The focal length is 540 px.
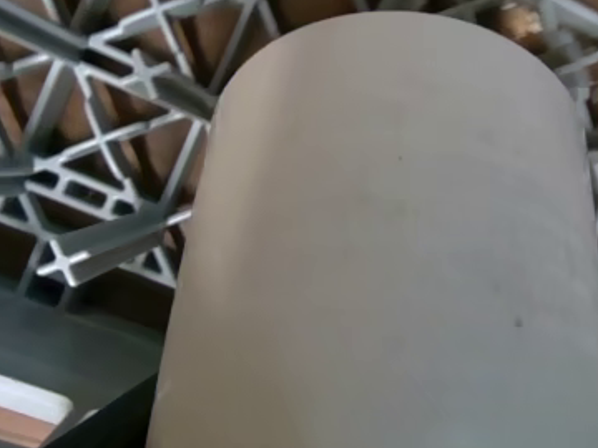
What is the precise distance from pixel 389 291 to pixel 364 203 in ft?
0.04

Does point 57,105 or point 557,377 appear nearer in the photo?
point 557,377

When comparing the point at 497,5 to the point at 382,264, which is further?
the point at 497,5

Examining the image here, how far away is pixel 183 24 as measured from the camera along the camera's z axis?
0.23m

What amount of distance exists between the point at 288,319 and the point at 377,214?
1.7 centimetres

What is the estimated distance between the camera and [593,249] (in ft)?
0.26

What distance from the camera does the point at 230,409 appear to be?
6.7 cm

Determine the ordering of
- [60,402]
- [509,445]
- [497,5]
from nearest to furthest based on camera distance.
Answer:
1. [509,445]
2. [60,402]
3. [497,5]

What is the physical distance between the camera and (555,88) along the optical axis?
0.09 metres

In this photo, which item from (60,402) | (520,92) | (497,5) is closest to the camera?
(520,92)

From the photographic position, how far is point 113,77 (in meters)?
0.22

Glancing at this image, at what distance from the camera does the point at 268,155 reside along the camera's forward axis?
0.263 ft

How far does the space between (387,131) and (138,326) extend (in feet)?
0.64

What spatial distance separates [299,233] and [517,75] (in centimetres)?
4.4

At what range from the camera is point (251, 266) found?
73mm

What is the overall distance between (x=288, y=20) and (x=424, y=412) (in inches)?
7.82

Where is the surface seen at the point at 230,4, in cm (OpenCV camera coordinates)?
(-2.7, -9.0, 22.3)

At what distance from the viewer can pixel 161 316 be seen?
0.796ft

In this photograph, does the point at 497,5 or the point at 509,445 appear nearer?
the point at 509,445

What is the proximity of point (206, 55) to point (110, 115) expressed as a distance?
4.6cm

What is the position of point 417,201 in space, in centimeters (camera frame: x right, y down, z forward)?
(1.6, -0.3, 7.0)

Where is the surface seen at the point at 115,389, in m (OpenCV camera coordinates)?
(-0.060, 0.055, 0.194)

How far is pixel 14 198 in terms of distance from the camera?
9.05 inches
